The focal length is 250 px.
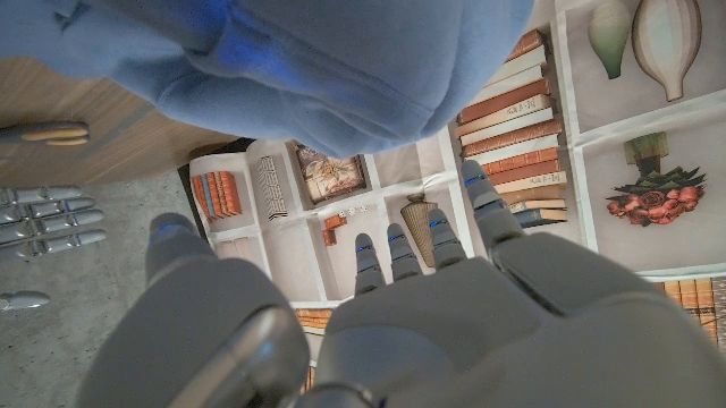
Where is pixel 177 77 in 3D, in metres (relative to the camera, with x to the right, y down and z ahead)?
(-0.148, -0.101, 0.199)

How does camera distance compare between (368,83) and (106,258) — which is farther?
(106,258)

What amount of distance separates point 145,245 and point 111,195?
0.520 ft

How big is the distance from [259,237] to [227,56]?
24.32 inches

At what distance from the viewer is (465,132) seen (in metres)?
0.418

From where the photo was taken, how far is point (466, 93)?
0.532ft

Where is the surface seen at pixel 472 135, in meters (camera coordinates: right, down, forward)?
(0.178, -0.123, 0.413)

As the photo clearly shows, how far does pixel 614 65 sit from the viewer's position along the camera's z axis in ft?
1.083

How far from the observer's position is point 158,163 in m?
0.694

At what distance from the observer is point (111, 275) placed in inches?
27.66

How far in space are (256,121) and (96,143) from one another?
504mm

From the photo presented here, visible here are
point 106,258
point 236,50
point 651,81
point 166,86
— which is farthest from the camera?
point 106,258

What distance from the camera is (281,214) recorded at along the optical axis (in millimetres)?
596

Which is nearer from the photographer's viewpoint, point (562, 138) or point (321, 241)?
point (562, 138)

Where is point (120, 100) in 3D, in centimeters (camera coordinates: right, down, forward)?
(-35.2, -15.5, 36.4)

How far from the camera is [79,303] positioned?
0.638 metres

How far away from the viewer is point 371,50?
0.094 meters

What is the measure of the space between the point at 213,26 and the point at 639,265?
0.541 metres

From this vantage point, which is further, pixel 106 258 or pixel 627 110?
pixel 106 258

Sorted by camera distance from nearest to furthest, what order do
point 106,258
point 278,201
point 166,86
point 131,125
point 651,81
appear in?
point 166,86 < point 651,81 < point 131,125 < point 278,201 < point 106,258

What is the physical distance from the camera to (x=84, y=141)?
1.391ft

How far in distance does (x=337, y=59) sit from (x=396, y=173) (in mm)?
395

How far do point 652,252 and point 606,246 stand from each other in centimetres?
5.3
